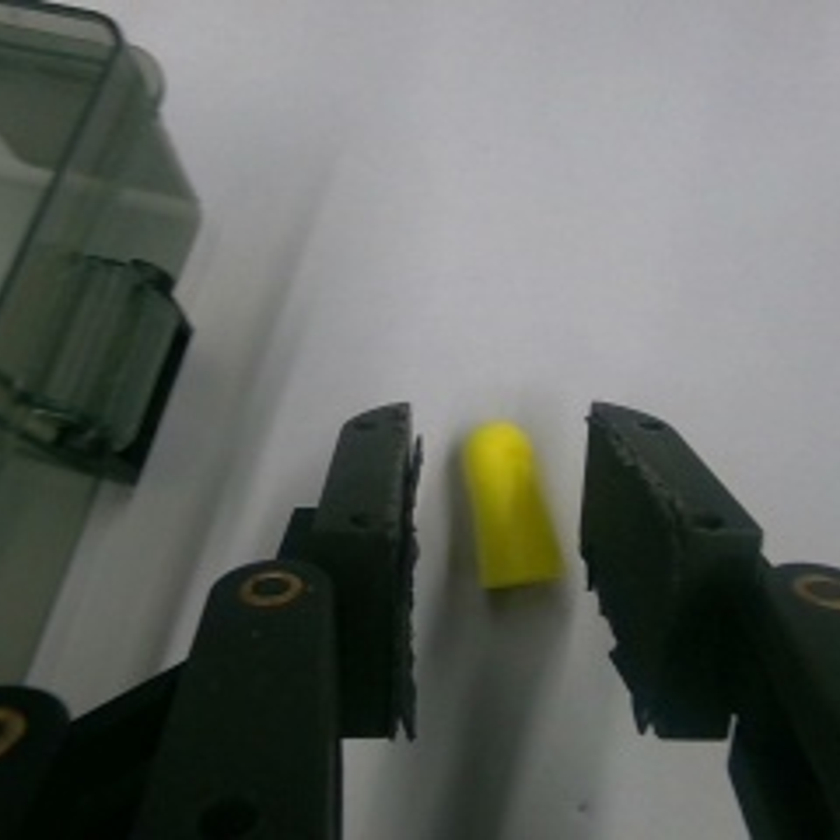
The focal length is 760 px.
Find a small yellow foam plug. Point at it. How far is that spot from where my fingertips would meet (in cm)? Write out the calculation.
Where the fingertips would meet: at (498, 470), depth ~ 11.4 cm
Small yellow foam plug: at (519, 551), depth ~ 10.9 cm
Forward = object depth - fingertip depth = 10.9 - 11.4 = -0.5 cm
Right of the fingertips ~ 0.3 cm
Down from the fingertips ~ 1.1 cm
Distance = sqrt(forward**2 + right**2 + down**2) = sqrt((-0.5)**2 + 0.3**2 + 1.1**2) = 1.2 cm
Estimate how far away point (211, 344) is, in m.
0.13
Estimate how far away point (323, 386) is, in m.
0.13
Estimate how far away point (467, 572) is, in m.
0.12
